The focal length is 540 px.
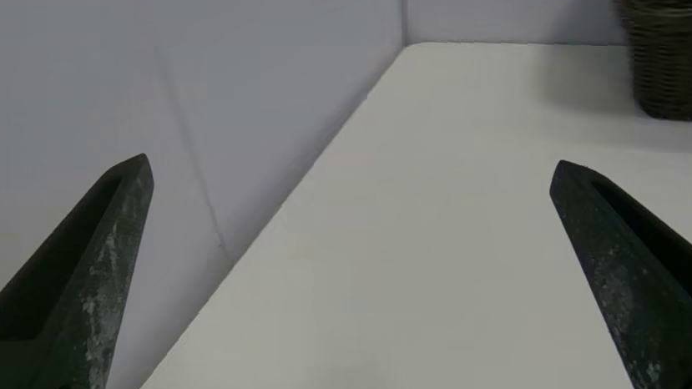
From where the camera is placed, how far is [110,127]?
0.274 metres

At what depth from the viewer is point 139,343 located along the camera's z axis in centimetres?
32.0

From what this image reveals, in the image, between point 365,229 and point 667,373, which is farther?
point 365,229

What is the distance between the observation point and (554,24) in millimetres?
604

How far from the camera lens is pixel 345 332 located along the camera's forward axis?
31.8 centimetres

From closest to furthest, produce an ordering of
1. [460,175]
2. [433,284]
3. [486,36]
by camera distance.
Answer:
[433,284] → [460,175] → [486,36]

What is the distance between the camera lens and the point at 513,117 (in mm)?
495

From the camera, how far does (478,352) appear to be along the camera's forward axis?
11.68 inches

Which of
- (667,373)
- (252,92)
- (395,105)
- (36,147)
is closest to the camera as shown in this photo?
(667,373)

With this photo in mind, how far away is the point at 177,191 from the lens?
1.088 feet

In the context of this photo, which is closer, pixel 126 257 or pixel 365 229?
pixel 126 257

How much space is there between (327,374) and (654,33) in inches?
13.14

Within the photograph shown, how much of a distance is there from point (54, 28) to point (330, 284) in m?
0.216

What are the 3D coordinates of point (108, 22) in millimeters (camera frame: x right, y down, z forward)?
(-120, -87, 263)

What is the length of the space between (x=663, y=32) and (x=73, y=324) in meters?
0.436

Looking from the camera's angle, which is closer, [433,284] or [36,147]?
[36,147]

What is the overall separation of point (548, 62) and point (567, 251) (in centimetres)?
29.8

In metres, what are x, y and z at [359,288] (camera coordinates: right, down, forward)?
(0.008, 0.060, 0.346)

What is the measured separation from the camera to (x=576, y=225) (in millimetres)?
116

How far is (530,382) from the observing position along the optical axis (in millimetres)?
278

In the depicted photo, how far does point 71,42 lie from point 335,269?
21.0 centimetres

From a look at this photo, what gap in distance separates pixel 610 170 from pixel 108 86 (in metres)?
0.351

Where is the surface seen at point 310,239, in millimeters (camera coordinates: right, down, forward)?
(-27, 32, 393)
